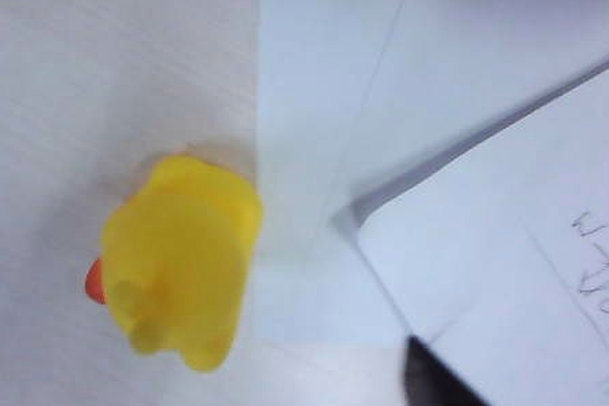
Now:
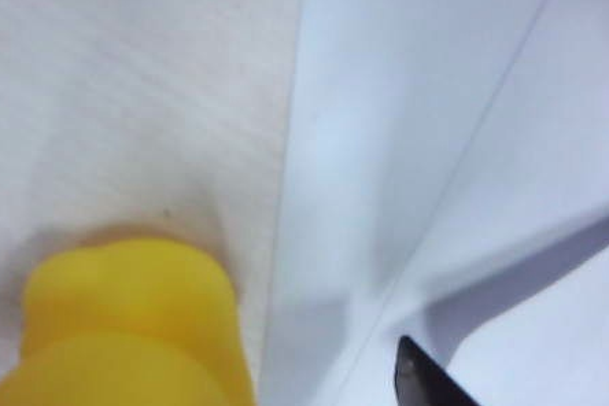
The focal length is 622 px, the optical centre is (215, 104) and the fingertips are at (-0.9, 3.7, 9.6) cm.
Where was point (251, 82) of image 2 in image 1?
[234, 64]
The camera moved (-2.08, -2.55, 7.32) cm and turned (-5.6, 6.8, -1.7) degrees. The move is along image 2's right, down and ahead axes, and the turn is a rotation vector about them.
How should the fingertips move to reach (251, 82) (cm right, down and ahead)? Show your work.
Match in image 1: (234, 64)
Lens distortion: small
Corrected for the turn = (234, 64) rotated by (5.6, -6.8, 1.7) degrees = (162, 2)
Parallax in x = 162 - 251 = -89 px
Pixels from centre = 162 - 215 = -53 px
Depth = (focal length · move right - pixels from centre · move ahead) / parallax = (622 · (-2.08) - (-53) · 7.32) / (-89) = (-1293.76 - (-387.96)) / (-89) = -905.8 / (-89) = 10.2 cm
Right of the camera = (x - centre x) · depth / focal length = (251 - 215) · 10.2 / 622 = 0.6 cm
Down from the camera = (y - centre y) · depth / focal length = (82 - 104) · 10.2 / 622 = -0.4 cm
From the fingertips = (right, down, depth) - fingertips = (0.6, -0.4, 10.2) - (-0.9, 3.7, 9.6) = (1.5, -4.1, 0.6) cm
Would closing now pinch that exact spot? no
